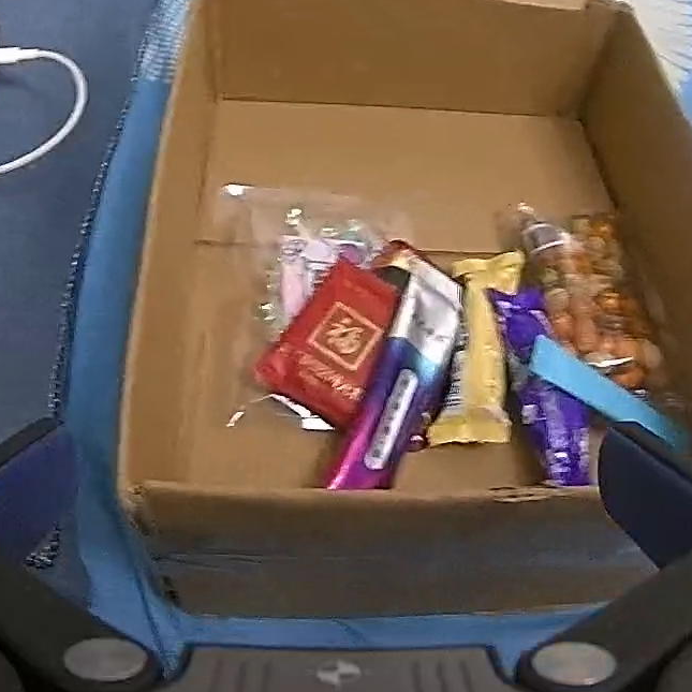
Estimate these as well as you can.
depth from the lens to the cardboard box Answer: Roughly 0.563 metres from the viewpoint.
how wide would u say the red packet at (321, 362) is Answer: Roughly 0.046 metres.
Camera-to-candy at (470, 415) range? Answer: About 0.386 metres from the camera.
